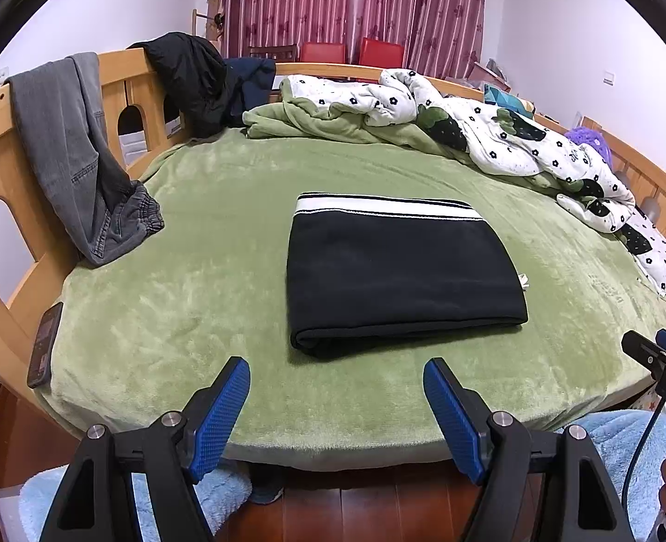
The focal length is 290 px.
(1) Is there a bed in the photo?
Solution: Yes, there is.
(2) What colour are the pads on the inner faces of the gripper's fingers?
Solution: Blue
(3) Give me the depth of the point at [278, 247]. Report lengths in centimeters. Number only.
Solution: 45
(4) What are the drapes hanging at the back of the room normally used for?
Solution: Covering a window
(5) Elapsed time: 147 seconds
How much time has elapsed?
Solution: 147 seconds
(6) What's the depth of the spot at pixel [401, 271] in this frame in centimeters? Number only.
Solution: 36
